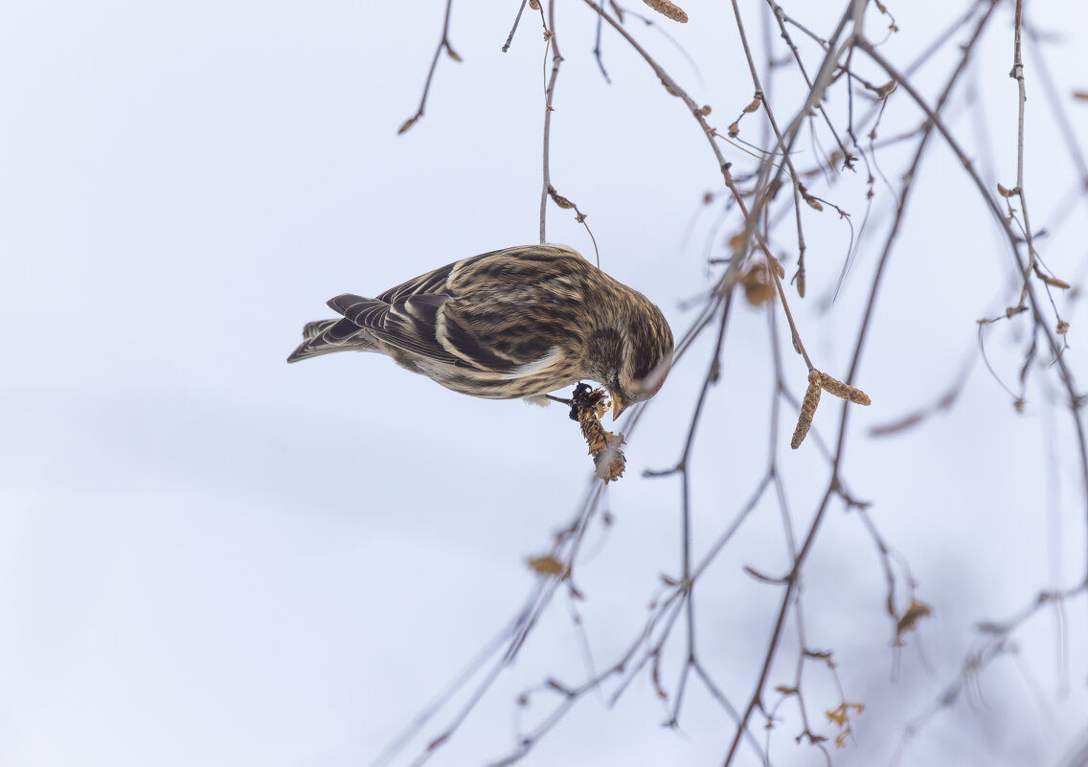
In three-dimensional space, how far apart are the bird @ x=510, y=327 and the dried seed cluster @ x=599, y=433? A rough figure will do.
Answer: 65 millimetres
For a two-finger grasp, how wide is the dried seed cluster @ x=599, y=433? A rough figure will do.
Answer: 10 millimetres
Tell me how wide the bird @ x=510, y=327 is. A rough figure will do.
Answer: 49 millimetres
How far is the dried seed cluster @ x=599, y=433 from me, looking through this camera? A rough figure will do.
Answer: 329 millimetres
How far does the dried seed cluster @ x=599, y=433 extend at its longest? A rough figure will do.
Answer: 28 millimetres
